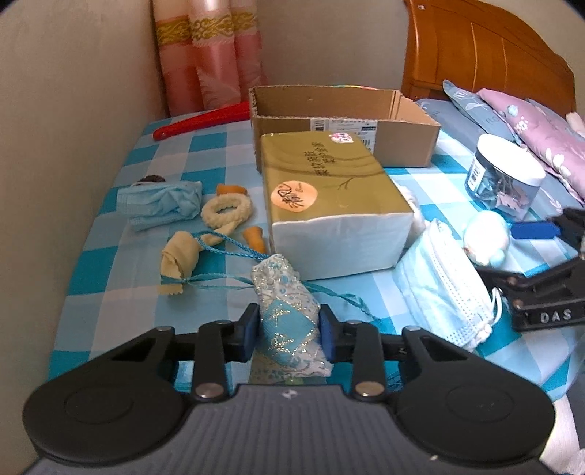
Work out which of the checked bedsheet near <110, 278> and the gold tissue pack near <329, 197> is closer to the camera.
gold tissue pack
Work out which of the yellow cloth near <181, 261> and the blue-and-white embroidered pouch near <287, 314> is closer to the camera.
blue-and-white embroidered pouch
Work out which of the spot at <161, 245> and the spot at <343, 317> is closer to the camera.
spot at <343, 317>
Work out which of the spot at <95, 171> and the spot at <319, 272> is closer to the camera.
spot at <319, 272>
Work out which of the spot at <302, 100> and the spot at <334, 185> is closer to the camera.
spot at <334, 185>
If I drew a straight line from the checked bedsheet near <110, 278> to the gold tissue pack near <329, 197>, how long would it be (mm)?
199
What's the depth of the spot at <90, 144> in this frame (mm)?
254
